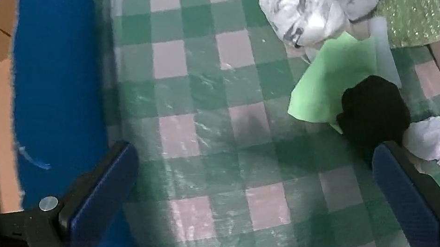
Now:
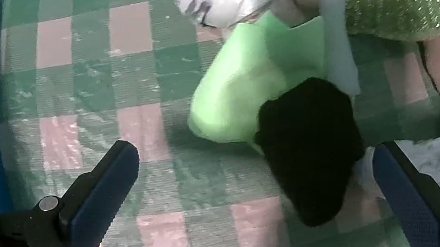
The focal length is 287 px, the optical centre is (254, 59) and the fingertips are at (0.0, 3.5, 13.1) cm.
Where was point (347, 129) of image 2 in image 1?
[400, 108]
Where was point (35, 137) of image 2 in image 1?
[155, 132]
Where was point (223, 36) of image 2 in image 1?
[306, 53]
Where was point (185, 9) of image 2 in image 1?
[284, 33]
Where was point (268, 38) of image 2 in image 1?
[345, 50]
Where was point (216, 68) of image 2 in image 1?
[309, 73]
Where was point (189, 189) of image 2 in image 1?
[287, 164]
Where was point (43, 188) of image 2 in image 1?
[161, 174]
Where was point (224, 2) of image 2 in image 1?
[313, 27]
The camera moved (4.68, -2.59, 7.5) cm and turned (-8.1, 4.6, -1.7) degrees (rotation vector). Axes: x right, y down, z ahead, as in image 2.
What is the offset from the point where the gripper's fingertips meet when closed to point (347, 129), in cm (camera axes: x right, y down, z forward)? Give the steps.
Same point in image 1: (400, 108)
Lens distortion: large, but it mostly cancels out here
With the camera's turn undone = (400, 108) rotated by (8.1, -4.6, 1.7) degrees = (369, 70)
Shift in y = 70 − 129 = -59 px
Pixels from centre = 70 − 59 = 11 px
Depth = (focal length × move down − pixels from centre × move ahead) ÷ shift = (287 × (-2.59) − 11 × 7.5) ÷ (-59) = (-743.33 − 82.5) ÷ (-59) = -825.83 ÷ (-59) = 14.0 cm
Right of the camera ≈ 4.8 cm
Down from the camera ≈ 3.6 cm
Offset = (right, down, depth) − fingertips = (4.8, 3.6, 14.0) − (0.0, 3.5, 13.1) = (4.8, 0.1, 0.9) cm
Would closing now pinch that exact spot? maybe
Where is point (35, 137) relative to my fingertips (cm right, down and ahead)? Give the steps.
Same point in image 1: (155, 132)
Lens distortion: too large to triangulate
Estimated depth ≈ 14.9 cm
Right of the camera ≈ -15.0 cm
Down from the camera ≈ 5.3 cm
Offset = (right, down, depth) − fingertips = (-15.0, 5.3, 14.9) − (0.0, 3.5, 13.1) = (-15.0, 1.8, 1.8) cm
Would closing now pinch that exact spot? no
